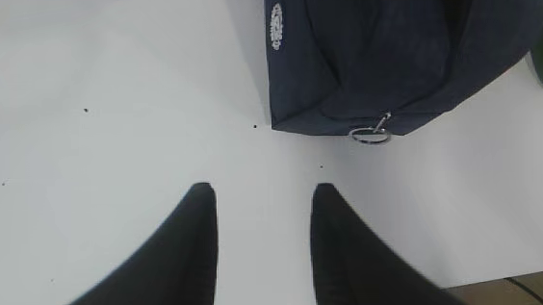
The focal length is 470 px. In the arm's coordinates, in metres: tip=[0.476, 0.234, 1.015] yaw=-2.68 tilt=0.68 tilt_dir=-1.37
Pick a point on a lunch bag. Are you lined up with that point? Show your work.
Lunch bag: pixel (410, 4)
Going straight down, the gripper lands at: (190, 226)
Gap right in the image ≈ 0.090 m
Gap up in the image ≈ 0.106 m
Image right, in the arm's axes = (cos(yaw), sin(yaw)) = (cos(-2.68), sin(-2.68)) = (-0.895, -0.445)
Image up, in the arm's axes = (-sin(yaw), cos(yaw)) = (0.445, -0.895)
Move = gap right * image right + gap up * image up = 0.090 * (-0.895, -0.445) + 0.106 * (0.445, -0.895) = (-0.033, -0.135) m
New position = tip + move = (0.476, 0.234) + (-0.033, -0.135) = (0.443, 0.099) m
Length of the move = sqrt((-0.033)^2 + (-0.135)^2) = 0.139 m
Lined up (within 0.02 m)? 0.139 >= 0.02, so no
